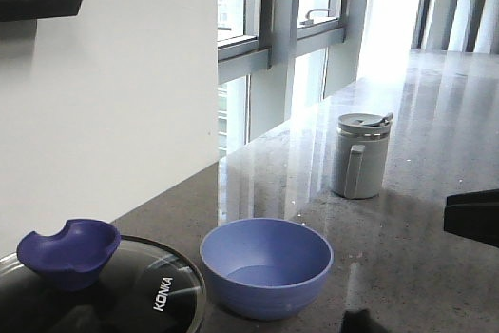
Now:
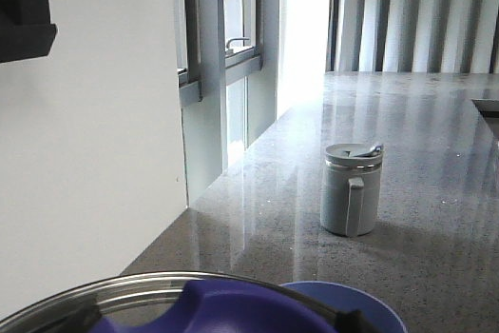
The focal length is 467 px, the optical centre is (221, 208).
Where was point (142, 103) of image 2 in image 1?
[175, 61]
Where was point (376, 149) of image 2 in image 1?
[384, 120]
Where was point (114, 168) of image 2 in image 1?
[143, 114]
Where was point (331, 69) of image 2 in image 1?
[417, 46]
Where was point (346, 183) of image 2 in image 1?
[350, 148]
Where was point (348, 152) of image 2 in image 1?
[360, 121]
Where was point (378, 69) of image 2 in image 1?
[469, 50]
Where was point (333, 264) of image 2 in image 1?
[323, 218]
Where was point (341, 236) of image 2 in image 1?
[342, 197]
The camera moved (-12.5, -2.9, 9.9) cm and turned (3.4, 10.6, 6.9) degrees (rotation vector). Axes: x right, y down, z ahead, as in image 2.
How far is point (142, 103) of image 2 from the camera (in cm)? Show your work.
In image 1: (175, 61)
Lens distortion: small
Corrected for the turn = (175, 61) rotated by (-3.4, -10.6, -6.9) degrees = (70, 98)
Parallax in x = 70 − 142 = -72 px
Pixels from centre = 70 − 221 = -151 px
Depth = (focal length × move right − pixels from centre × move ahead) / parallax = (467 × (-12.5) − (-151) × 9.9) / (-72) = (-5837.5 − (-1494.9)) / (-72) = -4342.6 / (-72) = 60.3 cm
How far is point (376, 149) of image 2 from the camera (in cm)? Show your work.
In image 1: (384, 120)
Lens distortion: small
Corrected for the turn = (384, 120) rotated by (-3.4, -10.6, -6.9) degrees = (282, 139)
Parallax in x = 282 − 376 = -94 px
Pixels from centre = 282 − 221 = 61 px
Depth = (focal length × move right − pixels from centre × move ahead) / parallax = (467 × (-12.5) − 61 × 9.9) / (-94) = (-5837.5 − 603.9) / (-94) = -6441.4 / (-94) = 68.5 cm
